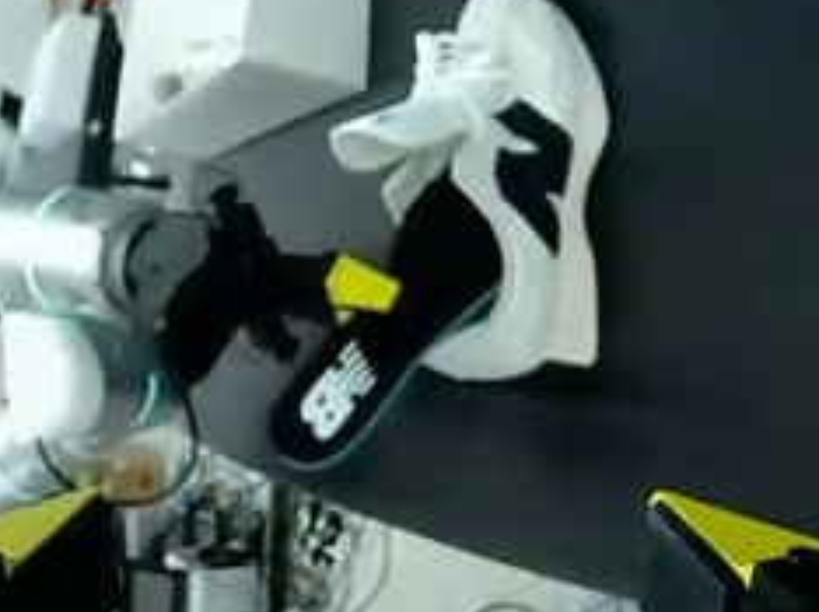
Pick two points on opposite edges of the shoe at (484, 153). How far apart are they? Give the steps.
Real size ≈ 24.5 cm
Edge pixels: (433, 35), (575, 363)
Size in the image = √((575 − 433)² + (363 − 35)²) = 357 px
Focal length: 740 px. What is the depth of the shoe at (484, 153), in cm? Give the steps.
Depth = focal length × real size ÷ size in the image = 740 × 24.5 ÷ 357 = 50.8 cm
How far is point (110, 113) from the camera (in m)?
1.774
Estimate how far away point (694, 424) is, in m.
0.407
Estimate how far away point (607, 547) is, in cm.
44.0
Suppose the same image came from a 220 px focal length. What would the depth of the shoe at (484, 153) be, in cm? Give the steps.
Depth = focal length × real size ÷ size in the image = 220 × 24.5 ÷ 357 = 15.1 cm
